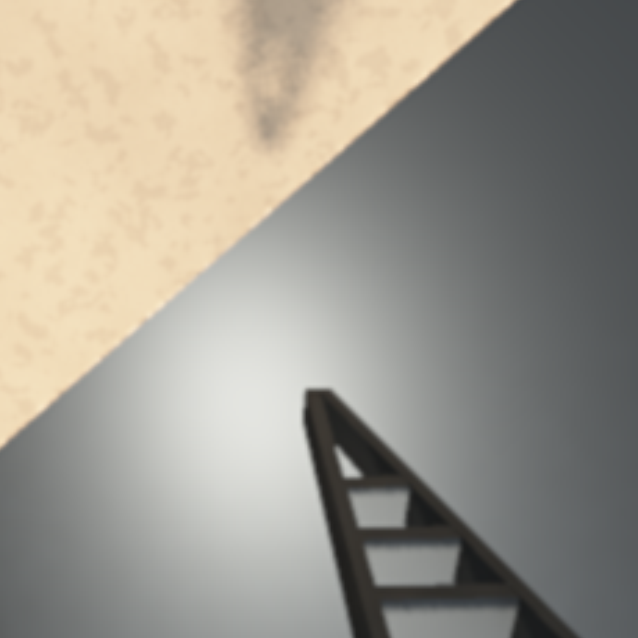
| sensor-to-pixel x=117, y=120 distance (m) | 0.136 |
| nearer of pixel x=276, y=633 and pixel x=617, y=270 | pixel x=617, y=270 |
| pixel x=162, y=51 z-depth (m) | 0.132 |
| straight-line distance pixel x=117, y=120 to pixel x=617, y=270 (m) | 0.104 |
